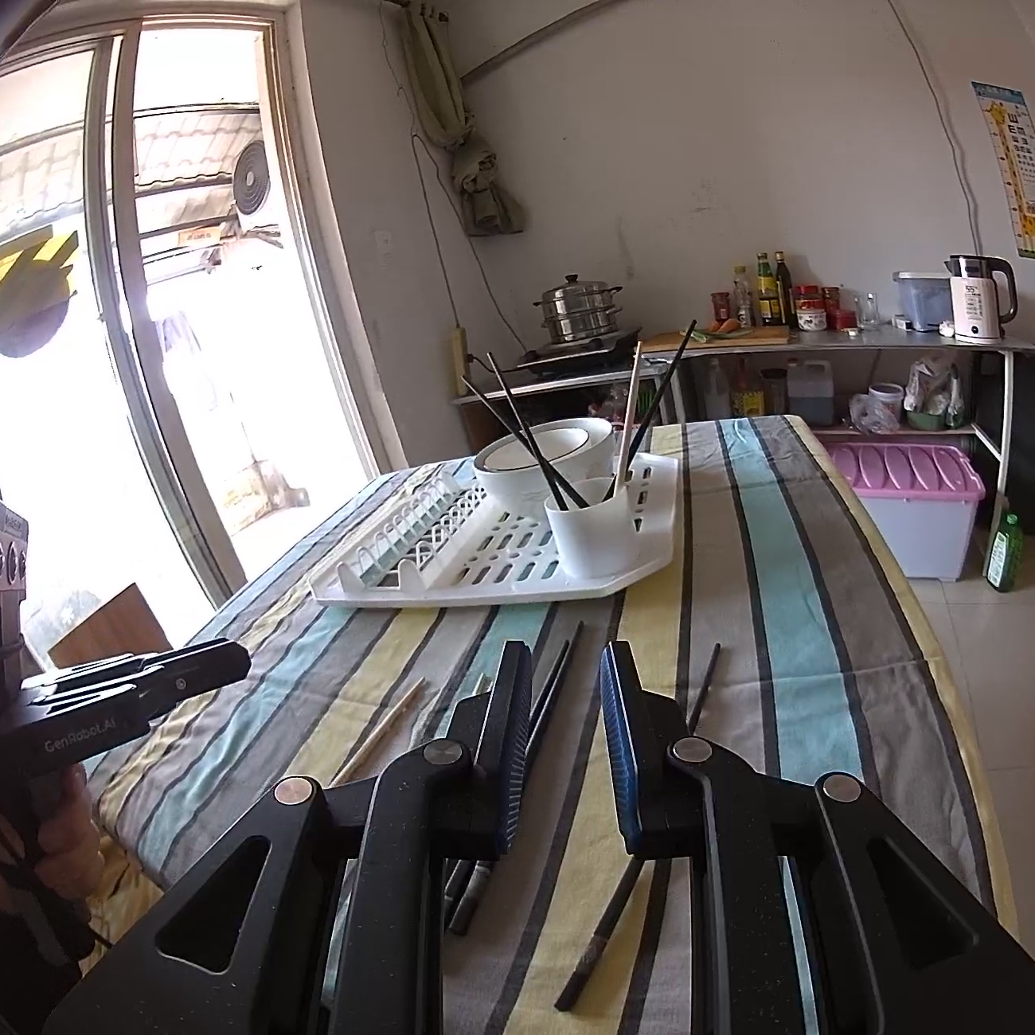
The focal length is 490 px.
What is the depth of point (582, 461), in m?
0.466
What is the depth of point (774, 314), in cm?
141.3
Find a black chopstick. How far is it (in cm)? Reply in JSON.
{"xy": [625, 885], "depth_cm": 17.8}
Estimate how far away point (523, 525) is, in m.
0.532
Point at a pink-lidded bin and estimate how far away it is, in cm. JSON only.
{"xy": [921, 494], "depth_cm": 107.0}
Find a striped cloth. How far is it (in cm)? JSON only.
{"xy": [833, 673], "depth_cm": 25.4}
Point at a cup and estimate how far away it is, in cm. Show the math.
Location: (594, 537)
Opposite edges: (554, 537), (633, 520)
Size in pixels = √((633 − 554)² + (537 − 520)²) = 81 px
Physical size ≈ 6.3 cm
Depth = focal length × physical size / size in pixels = 490 × 6.3 / 81 = 38.1 cm
